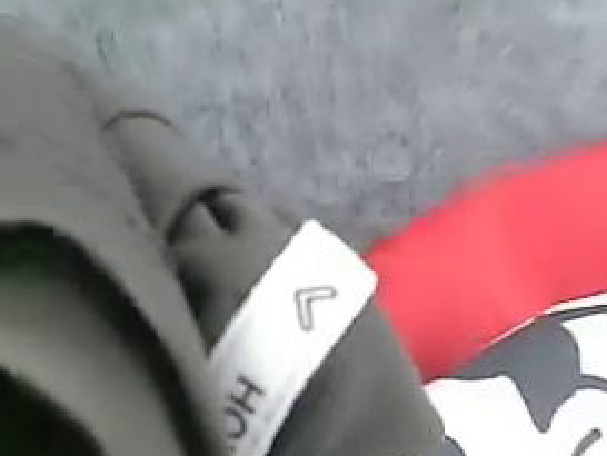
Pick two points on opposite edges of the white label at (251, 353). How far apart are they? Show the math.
Actual size ≈ 1.2 cm
Opposite edges: (220, 334), (305, 387)
Apparent size = sqrt((305 - 220)^2 + (387 - 334)^2) = 100 px
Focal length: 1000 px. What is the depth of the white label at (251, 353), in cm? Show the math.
Distance from the camera = focal length * actual size / apparent size = 1000 * 1.2 / 100 = 12.0 cm
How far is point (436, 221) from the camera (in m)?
0.219
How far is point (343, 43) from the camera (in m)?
0.237
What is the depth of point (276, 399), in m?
0.120
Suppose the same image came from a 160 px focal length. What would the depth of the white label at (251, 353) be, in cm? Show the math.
Distance from the camera = focal length * actual size / apparent size = 160 * 1.2 / 100 = 1.9 cm
